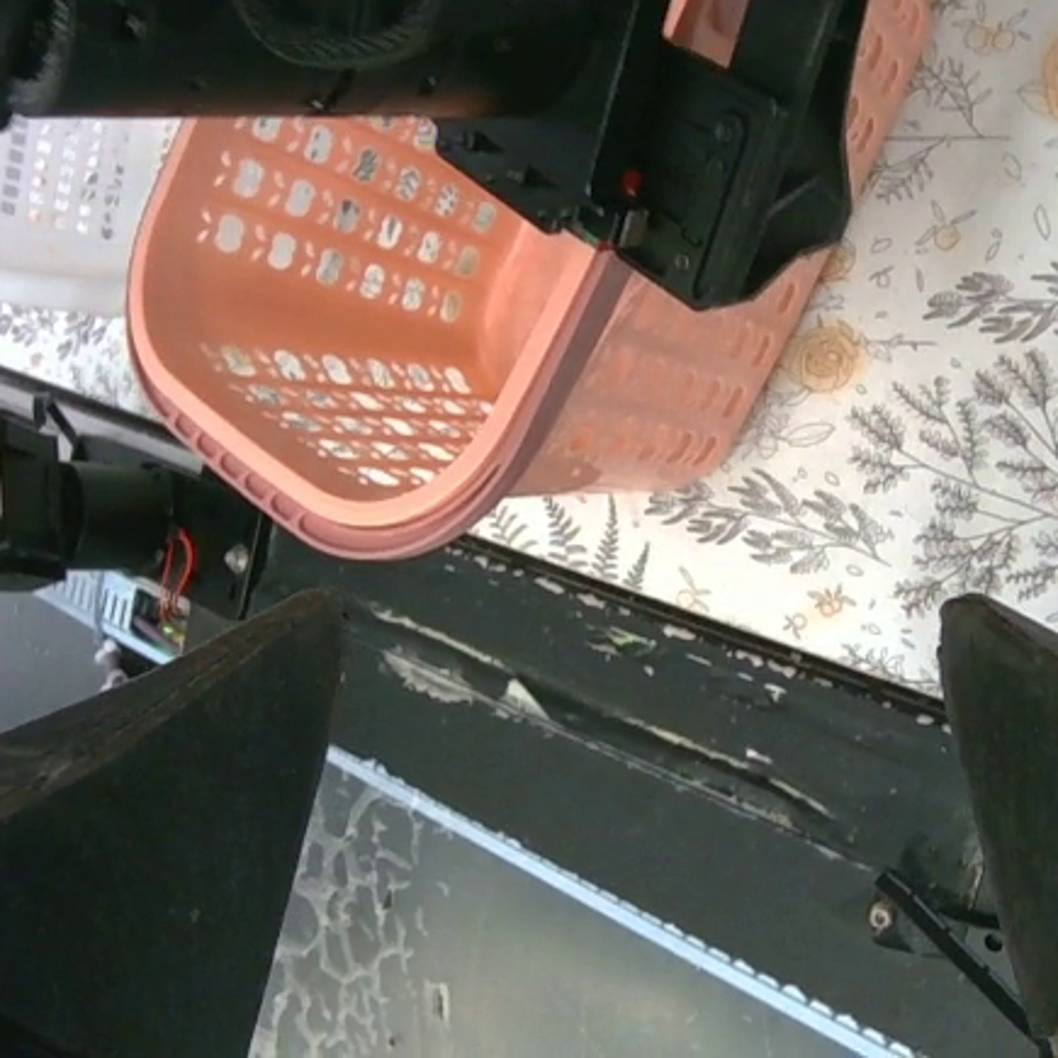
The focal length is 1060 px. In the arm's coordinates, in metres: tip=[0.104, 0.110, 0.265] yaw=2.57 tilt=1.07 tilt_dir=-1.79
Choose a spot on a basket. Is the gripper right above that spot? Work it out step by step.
Basket: pixel (417, 363)
Where the gripper would land: (1042, 592)
Gap right in the image ≈ -0.251 m
Gap up in the image ≈ 0.102 m
Image right, in the arm's axes = (cos(yaw), sin(yaw)) = (cos(2.57), sin(2.57)) = (-0.841, 0.541)
Image up, in the arm's axes = (-sin(yaw), cos(yaw)) = (-0.541, -0.841)
Move = gap right × image right + gap up × image up = -0.251 × (-0.841, 0.541) + 0.102 × (-0.541, -0.841) = (0.156, -0.222) m
Goal = tip + move = (0.104, 0.110) + (0.156, -0.222) = (0.260, -0.112) m
Distance to move = √(0.156² + (-0.222)²) = 0.271 m
Lined up (within 0.02 m)? 0.271 ≥ 0.02, so no
